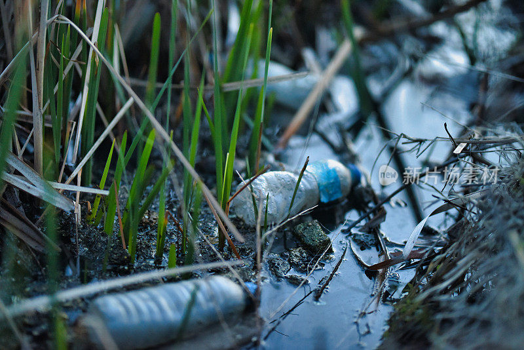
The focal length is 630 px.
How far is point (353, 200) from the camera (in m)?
0.97
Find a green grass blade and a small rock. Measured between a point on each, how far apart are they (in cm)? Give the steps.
Green grass blade: at (234, 132), depth ≈ 75.6 cm
Small rock: at (313, 237), depth ≈ 82.8 cm
Offset across the image ≈ 16.8 cm
Depth offset = 82.8 - 75.6 = 7.2 cm
Total distance = sqrt(offset across the image^2 + depth offset^2) = sqrt(16.8^2 + 7.2^2) = 18.3 cm
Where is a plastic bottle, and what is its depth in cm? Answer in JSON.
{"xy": [306, 196], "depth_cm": 91.1}
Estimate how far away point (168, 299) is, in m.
0.66
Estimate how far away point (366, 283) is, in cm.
77.9
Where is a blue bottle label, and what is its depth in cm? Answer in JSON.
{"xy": [326, 181], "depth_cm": 93.1}
